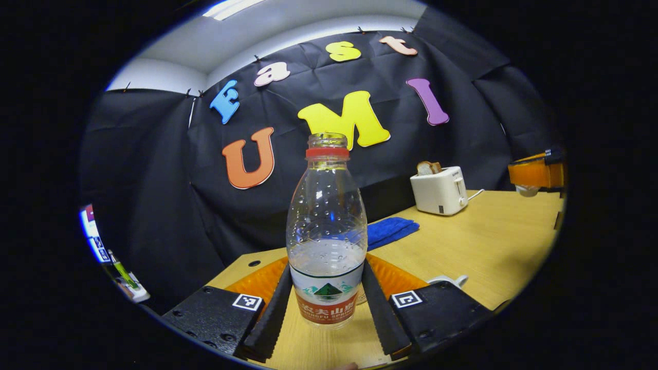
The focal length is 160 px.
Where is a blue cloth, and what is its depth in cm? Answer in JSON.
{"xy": [394, 227], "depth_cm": 44.4}
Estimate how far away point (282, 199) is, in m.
0.65
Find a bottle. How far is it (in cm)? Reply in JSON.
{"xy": [327, 222], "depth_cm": 9.3}
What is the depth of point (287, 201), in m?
0.65
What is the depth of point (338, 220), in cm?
9.5
